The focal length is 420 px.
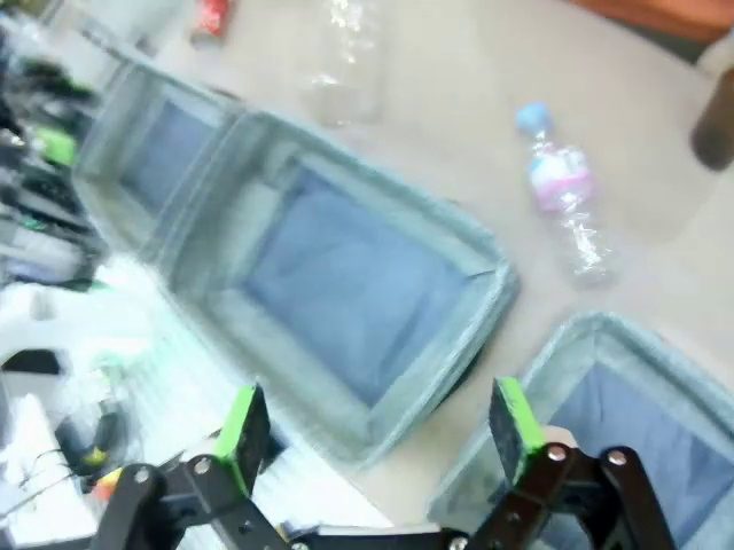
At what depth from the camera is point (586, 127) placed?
362 mm

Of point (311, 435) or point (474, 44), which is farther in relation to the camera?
point (474, 44)

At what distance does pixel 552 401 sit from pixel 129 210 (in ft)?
2.08

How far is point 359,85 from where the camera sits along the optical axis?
1.545 ft

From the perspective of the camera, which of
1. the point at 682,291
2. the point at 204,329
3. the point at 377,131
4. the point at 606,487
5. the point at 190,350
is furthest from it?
the point at 190,350

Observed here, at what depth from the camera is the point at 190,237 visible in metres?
0.41

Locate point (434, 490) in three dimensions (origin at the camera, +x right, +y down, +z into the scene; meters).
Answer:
(0.063, 0.200, 0.360)

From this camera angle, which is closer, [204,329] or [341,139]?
[204,329]

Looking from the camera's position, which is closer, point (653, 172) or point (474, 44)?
point (653, 172)

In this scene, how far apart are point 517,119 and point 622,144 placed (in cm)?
11.1

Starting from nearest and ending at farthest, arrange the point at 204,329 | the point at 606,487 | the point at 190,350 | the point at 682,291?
1. the point at 606,487
2. the point at 682,291
3. the point at 204,329
4. the point at 190,350

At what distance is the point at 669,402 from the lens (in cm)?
28.2

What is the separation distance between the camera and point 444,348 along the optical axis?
1.183 feet

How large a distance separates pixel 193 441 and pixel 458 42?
0.74 meters

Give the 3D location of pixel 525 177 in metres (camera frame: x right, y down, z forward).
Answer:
(0.154, -0.104, 0.379)

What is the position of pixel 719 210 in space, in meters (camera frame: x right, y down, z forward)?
(0.342, -0.070, 0.296)

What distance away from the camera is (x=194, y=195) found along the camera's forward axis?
40.6cm

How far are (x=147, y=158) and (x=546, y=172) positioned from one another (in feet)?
1.99

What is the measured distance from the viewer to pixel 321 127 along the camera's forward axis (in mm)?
481

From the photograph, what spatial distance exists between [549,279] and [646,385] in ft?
0.43

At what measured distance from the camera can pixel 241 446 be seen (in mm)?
108

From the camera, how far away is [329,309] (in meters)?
0.43

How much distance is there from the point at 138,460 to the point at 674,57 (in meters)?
1.08
